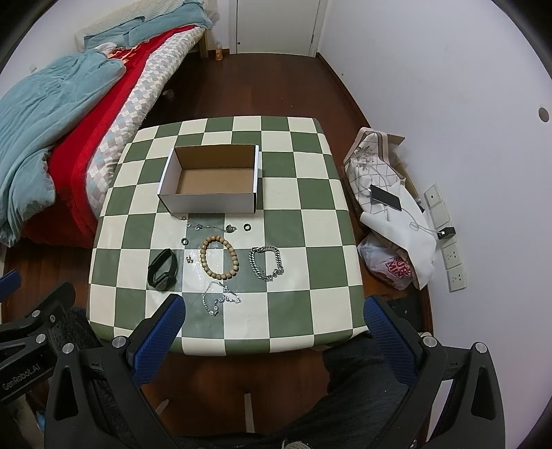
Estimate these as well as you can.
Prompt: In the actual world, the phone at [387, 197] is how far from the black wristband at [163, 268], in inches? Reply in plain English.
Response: The estimated distance from the black wristband at [163, 268] to the phone at [387, 197] is 31.0 inches.

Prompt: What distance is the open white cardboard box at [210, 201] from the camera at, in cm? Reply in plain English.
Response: The distance from the camera to the open white cardboard box at [210, 201] is 35.8 centimeters.

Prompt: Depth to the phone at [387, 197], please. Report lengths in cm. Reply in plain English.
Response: The phone at [387, 197] has a depth from the camera of 74.6 centimeters.

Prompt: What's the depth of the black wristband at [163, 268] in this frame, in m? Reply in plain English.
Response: Seen from the camera, the black wristband at [163, 268] lies at a depth of 0.346 meters.

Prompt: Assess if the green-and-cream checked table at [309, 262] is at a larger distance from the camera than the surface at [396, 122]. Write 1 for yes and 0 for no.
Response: 0

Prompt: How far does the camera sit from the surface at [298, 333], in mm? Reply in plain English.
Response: The depth of the surface at [298, 333] is 326 millimeters.

